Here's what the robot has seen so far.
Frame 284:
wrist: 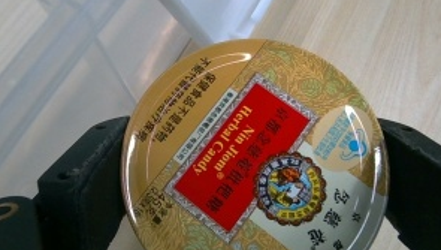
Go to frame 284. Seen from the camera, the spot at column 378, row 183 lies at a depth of 78 millimeters.
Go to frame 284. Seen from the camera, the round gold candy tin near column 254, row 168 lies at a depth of 78 millimeters.
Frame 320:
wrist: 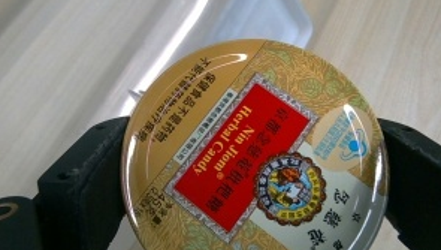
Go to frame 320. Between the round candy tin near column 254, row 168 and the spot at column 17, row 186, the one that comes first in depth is the round candy tin near column 254, row 168.
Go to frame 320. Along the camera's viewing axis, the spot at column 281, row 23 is 185 millimeters out.
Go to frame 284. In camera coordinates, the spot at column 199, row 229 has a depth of 76 millimeters.
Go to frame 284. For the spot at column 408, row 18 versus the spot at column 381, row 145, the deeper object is the spot at column 408, row 18.
